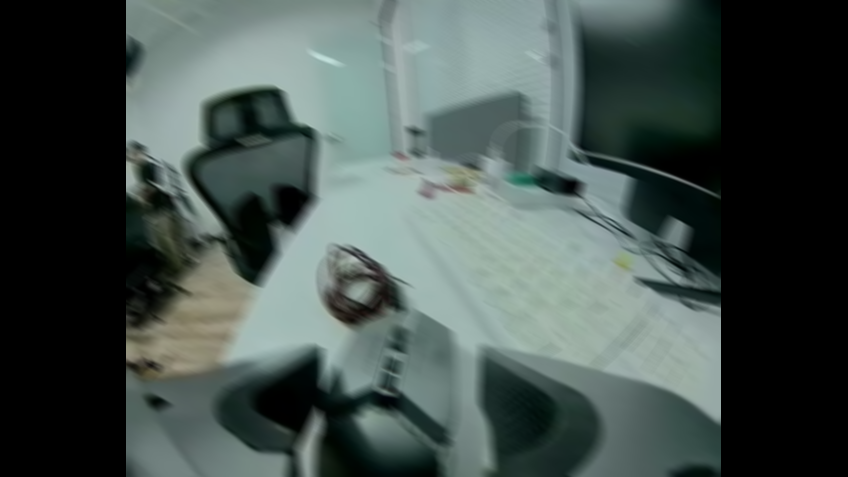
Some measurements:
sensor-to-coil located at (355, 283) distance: 190 mm
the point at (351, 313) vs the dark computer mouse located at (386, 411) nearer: the dark computer mouse located at (386, 411)
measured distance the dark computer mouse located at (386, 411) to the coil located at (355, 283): 145 mm
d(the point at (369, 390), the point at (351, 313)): 81 mm
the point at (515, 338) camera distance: 107 mm
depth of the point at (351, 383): 65 mm
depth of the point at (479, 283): 152 mm
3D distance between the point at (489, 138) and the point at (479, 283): 634 mm
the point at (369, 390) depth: 62 mm
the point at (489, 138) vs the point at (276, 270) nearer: the point at (276, 270)
